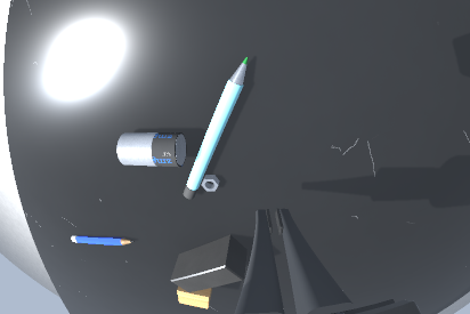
Q1. Exercise: find the lateral displacement from the fingertips to the pencil at column 100, row 240. In cm, please. Answer in JSON. Count right as positive.
A1. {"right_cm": -20.6}

Q2. please estimate depth for the block at column 210, row 265
In cm, please. Answer in JSON.
A2. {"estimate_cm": 21.3}

Q3. Is the battery on the gripper's right or left side? Answer in JSON.
A3. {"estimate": "left"}

Q4. The pen at column 216, row 129: lateral and vertical shift needed to align the TCP? In cm, please. Answer in JSON. Positive means right and up.
A4. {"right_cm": -4.0, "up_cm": 5.4}

Q5. Quick one: lateral offset from the jaws to the nut? In cm, please. Answer in JSON. Positive means right.
A5. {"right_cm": -4.8}

Q6. For the battery, give the up-or-down offset from the gripper's boresight in the wrist image. In cm, please. Answer in JSON. Positive means up.
A6. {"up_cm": 4.2}

Q7. Where does the block at column 210, row 265 lie vertically with respect to the gripper's line of approach, according to the wrist camera? In cm, please. Answer in JSON. Count up as positive.
A7. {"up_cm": -8.0}

